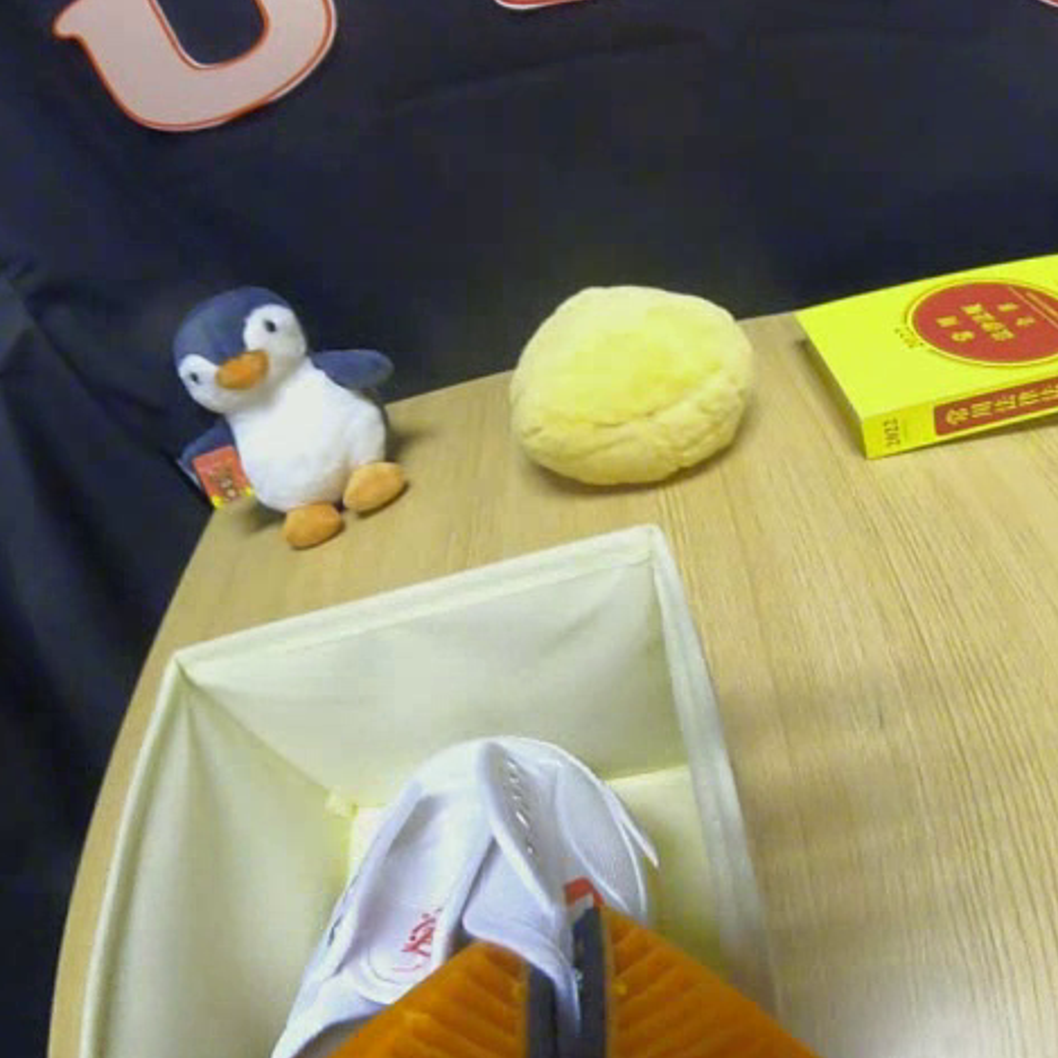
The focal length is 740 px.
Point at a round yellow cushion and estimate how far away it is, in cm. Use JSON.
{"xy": [632, 384], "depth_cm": 41.9}
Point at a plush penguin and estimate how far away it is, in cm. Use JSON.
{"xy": [285, 413], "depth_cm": 50.5}
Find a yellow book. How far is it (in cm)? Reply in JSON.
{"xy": [986, 350], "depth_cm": 41.4}
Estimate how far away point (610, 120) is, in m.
0.516
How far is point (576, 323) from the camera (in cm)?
44.2
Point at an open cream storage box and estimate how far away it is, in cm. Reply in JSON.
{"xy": [179, 835], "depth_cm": 22.4}
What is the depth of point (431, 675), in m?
0.261
